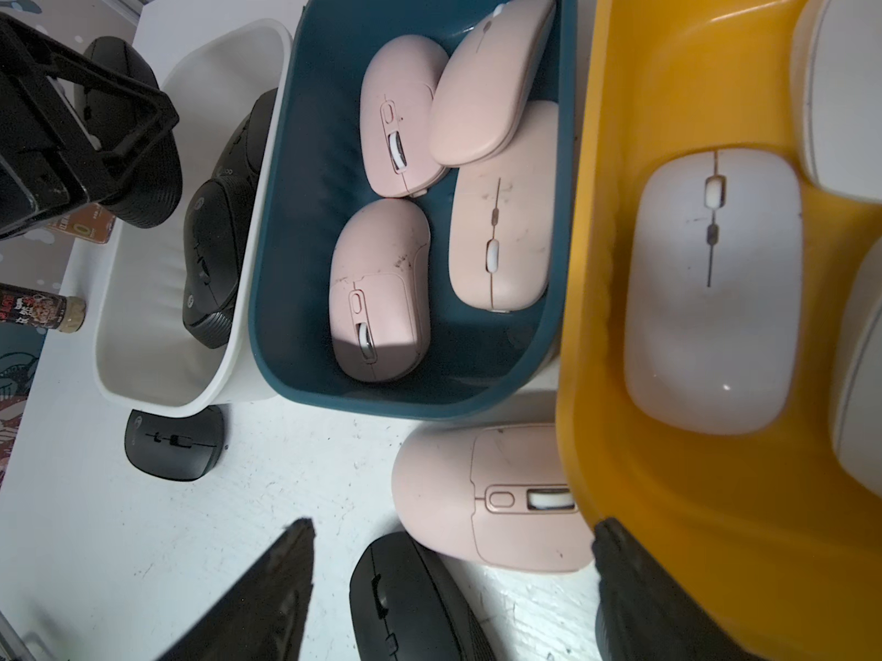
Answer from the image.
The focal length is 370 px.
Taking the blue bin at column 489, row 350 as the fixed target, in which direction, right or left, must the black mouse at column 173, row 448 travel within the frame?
right
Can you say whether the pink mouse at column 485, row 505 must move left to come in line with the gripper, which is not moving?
yes
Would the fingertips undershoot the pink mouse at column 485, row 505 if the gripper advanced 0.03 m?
yes
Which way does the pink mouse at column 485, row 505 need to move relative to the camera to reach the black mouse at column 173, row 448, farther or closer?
farther
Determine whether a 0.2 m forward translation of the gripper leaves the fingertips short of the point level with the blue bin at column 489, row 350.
no
